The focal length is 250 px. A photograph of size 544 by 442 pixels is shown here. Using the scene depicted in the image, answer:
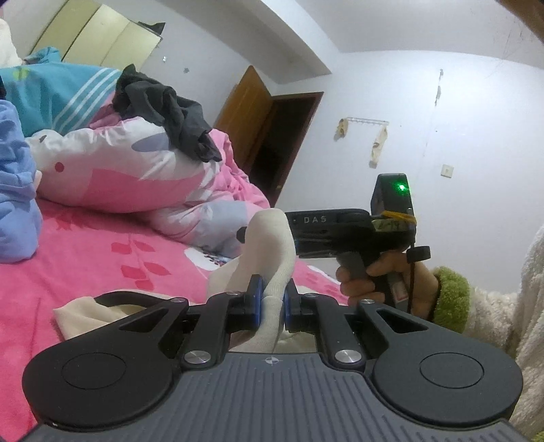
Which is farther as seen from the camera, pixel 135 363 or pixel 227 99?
pixel 227 99

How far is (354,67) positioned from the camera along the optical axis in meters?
2.21

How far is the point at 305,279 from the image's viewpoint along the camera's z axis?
0.80 m

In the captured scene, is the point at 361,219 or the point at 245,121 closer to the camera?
the point at 361,219

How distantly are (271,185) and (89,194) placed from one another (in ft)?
7.55

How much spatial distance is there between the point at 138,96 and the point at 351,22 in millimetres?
2483

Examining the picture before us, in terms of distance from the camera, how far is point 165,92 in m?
0.49

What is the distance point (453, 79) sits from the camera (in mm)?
1454

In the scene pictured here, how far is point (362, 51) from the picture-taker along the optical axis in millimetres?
2206

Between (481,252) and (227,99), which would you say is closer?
(481,252)

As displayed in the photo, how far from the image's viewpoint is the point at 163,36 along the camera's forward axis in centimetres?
193.1

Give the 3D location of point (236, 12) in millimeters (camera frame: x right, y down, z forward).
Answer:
(-423, -2421, 2157)

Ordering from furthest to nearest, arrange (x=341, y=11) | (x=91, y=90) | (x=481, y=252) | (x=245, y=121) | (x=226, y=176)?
(x=245, y=121), (x=341, y=11), (x=481, y=252), (x=226, y=176), (x=91, y=90)

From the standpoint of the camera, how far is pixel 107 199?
0.43 meters

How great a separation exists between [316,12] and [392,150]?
1679mm

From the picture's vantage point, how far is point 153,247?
480 millimetres

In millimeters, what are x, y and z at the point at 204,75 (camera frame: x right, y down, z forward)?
(-754, -1631, 2398)

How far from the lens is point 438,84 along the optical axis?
1544 mm

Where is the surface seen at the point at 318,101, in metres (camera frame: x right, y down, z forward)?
(0.474, -1.277, 2.439)

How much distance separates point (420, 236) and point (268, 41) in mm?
2750

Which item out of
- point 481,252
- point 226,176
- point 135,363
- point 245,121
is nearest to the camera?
point 135,363

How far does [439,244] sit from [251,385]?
5.603ft

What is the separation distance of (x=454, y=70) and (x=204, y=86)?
2501mm
